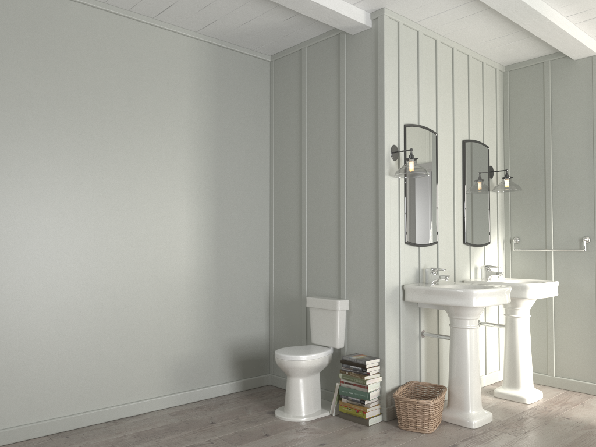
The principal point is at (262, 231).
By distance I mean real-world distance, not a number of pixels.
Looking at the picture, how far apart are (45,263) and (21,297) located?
24 cm

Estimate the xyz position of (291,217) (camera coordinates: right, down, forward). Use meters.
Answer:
(0.24, -0.11, 4.16)

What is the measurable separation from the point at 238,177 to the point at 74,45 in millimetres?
1524

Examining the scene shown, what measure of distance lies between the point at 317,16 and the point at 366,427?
8.87 ft

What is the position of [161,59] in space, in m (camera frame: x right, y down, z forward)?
(-0.72, -1.24, 3.71)

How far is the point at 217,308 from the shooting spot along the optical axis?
3.99 meters

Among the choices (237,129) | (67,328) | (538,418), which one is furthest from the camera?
(237,129)

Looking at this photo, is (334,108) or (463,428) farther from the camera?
(334,108)

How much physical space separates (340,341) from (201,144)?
5.85 feet

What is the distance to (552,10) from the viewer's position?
11.4ft

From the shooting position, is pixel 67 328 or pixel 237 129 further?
pixel 237 129

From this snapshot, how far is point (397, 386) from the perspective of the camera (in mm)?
3516

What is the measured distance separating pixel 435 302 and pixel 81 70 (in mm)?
2736

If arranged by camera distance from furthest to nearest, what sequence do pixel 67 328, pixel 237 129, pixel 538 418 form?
pixel 237 129 → pixel 538 418 → pixel 67 328

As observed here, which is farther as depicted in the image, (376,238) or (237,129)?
(237,129)

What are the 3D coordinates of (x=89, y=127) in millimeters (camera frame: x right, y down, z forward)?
(-1127, -682, 3360)

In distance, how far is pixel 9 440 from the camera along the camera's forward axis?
3.00m

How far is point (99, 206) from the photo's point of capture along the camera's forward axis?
11.1ft

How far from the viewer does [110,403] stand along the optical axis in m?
3.41

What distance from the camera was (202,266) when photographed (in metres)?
3.91

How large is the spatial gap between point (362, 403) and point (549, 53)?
3292 millimetres

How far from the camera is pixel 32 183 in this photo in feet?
10.2

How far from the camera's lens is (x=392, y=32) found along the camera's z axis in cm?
356
